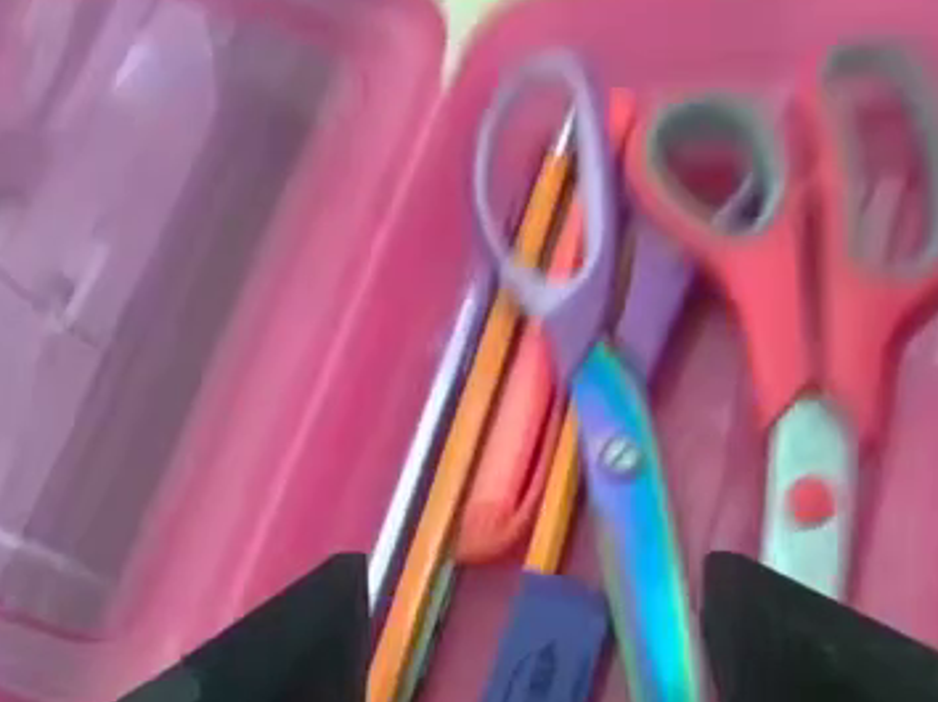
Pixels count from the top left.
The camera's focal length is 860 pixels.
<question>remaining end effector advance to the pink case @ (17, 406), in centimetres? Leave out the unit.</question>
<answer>13</answer>
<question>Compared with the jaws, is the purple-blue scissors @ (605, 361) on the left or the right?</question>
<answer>right</answer>
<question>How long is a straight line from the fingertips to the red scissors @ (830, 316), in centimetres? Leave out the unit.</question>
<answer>11</answer>
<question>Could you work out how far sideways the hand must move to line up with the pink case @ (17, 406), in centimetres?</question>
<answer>left: 13</answer>
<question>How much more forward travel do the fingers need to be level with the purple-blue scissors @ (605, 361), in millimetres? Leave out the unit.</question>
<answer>96</answer>
